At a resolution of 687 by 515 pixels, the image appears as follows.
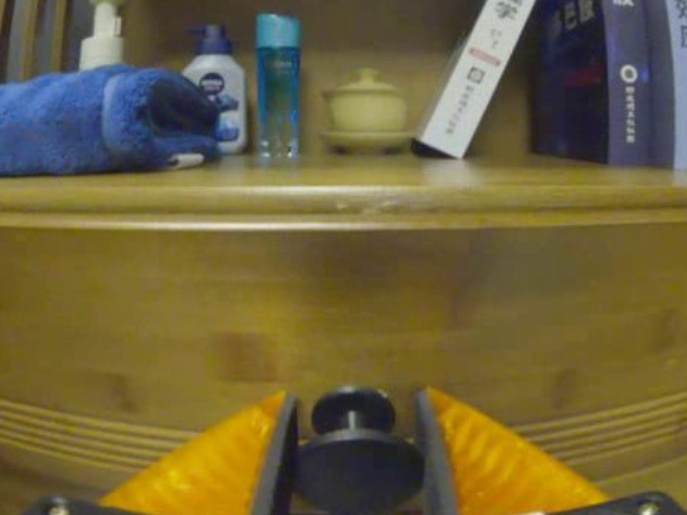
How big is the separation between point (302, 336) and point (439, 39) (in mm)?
434

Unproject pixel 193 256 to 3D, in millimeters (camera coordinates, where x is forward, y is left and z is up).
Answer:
(156, 49, 0)

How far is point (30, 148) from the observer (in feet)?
0.653

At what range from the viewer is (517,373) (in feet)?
0.566

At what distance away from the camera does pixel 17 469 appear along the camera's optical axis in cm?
17.2

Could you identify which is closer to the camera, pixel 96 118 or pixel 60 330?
pixel 60 330

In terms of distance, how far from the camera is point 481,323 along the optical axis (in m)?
0.167

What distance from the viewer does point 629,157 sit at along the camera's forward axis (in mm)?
287

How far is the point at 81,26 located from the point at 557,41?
0.449 m

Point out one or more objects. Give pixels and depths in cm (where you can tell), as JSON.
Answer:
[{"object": "rolled blue towel", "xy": [51, 121], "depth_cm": 19.5}, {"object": "white pump bottle", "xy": [103, 30], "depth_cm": 35.9}, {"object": "small pale lidded pot", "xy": [366, 108], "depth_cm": 38.2}, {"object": "white book", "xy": [498, 30], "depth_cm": 30.4}, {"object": "countertop", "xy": [350, 187]}, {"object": "slim teal bottle", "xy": [277, 85], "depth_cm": 39.6}]

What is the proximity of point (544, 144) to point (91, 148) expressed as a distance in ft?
1.252

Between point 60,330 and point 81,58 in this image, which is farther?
point 81,58

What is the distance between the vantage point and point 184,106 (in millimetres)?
272

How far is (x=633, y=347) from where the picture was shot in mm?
173

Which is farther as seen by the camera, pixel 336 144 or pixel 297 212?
pixel 336 144

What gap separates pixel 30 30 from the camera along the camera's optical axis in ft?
1.004

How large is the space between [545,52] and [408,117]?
16.2cm

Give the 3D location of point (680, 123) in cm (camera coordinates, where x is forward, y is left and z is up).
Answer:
(24.6, -21.4, 9.3)
